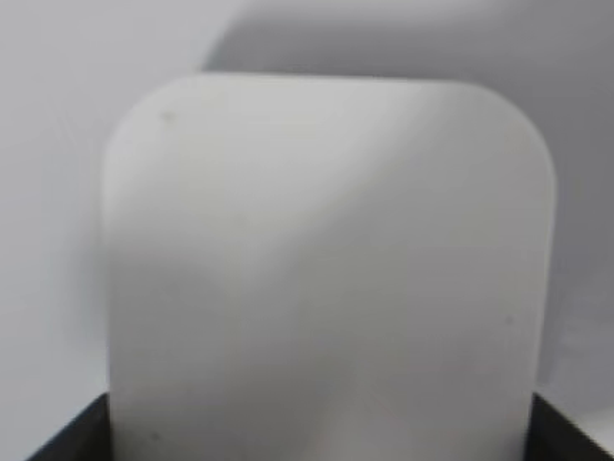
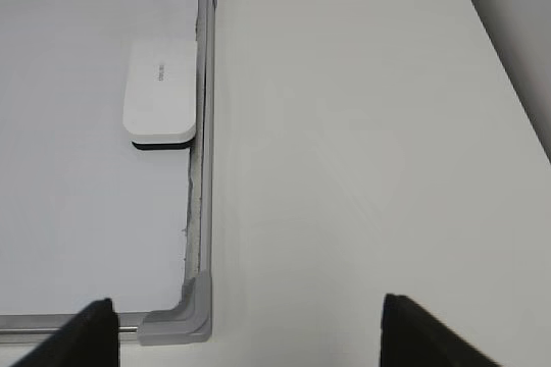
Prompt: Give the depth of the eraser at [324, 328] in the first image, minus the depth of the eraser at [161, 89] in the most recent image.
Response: -0.352m

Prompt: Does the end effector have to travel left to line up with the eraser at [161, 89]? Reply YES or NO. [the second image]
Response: YES

